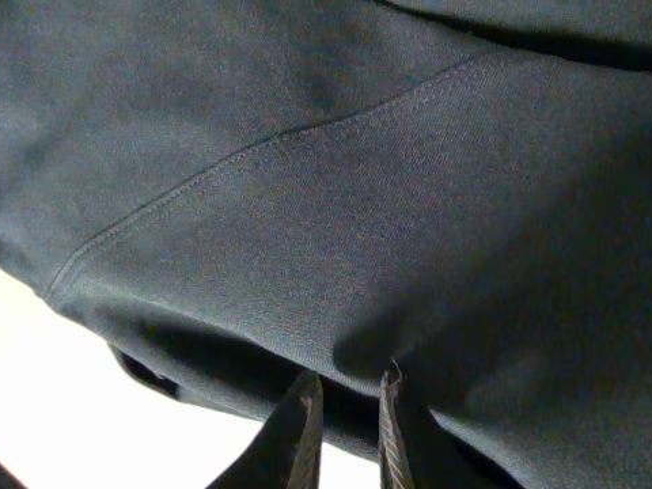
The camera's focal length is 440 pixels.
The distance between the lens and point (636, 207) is 9.8 cm.
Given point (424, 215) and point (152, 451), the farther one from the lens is point (152, 451).
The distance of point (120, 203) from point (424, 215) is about 11.8 cm.
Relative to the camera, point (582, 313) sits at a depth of 10.7 cm.
